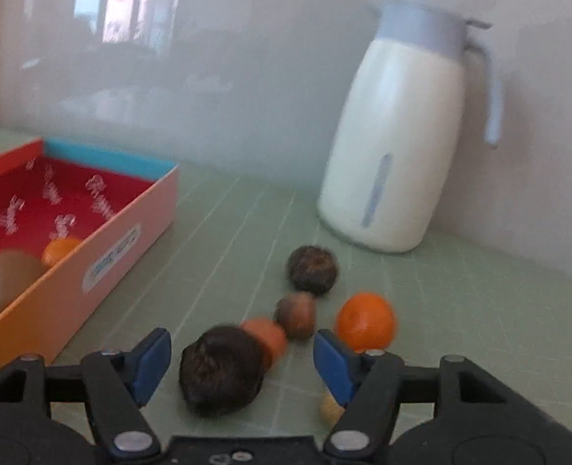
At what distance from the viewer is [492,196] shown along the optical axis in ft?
1.50

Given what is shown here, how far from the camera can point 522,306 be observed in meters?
0.35

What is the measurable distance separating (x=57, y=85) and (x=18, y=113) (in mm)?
120

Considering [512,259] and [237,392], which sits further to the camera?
[512,259]

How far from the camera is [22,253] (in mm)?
178

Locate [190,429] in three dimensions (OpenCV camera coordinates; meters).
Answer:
(-0.047, 0.101, 0.165)

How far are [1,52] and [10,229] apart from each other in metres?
0.49

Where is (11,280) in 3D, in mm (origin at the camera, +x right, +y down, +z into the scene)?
(-149, 25, 159)

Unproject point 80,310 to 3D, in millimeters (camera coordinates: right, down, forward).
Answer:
(-124, 47, 195)

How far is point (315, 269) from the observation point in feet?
0.94

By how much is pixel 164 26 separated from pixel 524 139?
0.52 metres

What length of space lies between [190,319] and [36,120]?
0.54 meters

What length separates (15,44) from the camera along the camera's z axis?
467mm

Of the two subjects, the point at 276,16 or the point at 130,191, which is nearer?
the point at 130,191

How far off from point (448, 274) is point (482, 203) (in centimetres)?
15.8

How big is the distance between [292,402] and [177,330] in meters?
0.09

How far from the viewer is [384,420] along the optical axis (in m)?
0.06

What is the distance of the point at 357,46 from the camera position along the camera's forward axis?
1.364ft

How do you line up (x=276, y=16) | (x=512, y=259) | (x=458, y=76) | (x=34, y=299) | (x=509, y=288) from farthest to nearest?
(x=512, y=259), (x=276, y=16), (x=509, y=288), (x=458, y=76), (x=34, y=299)

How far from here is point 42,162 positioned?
327 mm

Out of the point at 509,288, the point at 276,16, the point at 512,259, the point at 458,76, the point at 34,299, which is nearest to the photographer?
the point at 34,299

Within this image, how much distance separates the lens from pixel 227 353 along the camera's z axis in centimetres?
16.8

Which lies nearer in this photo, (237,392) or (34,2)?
(237,392)
